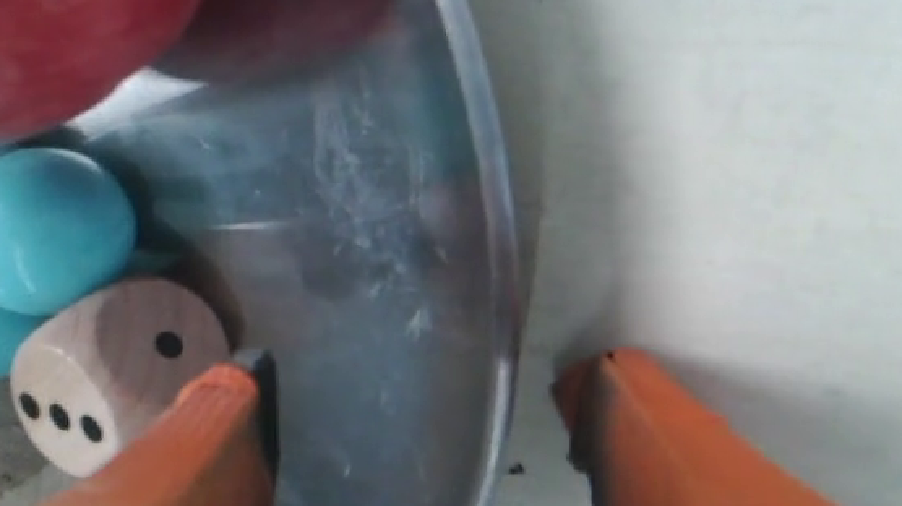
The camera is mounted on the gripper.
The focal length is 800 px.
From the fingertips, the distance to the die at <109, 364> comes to 5.7 centimetres.
